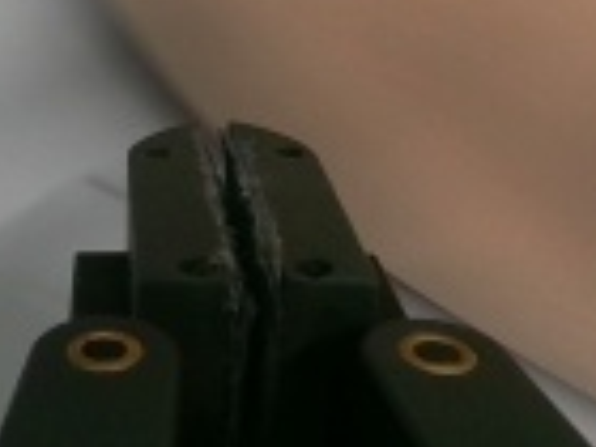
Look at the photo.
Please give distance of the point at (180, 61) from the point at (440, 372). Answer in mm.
90 mm.
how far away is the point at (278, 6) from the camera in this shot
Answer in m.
0.156 m.
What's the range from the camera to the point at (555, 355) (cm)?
14.6 cm.
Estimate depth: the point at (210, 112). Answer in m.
0.147 m.
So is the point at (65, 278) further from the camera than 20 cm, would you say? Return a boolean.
False
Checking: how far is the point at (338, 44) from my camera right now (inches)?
6.2 in.
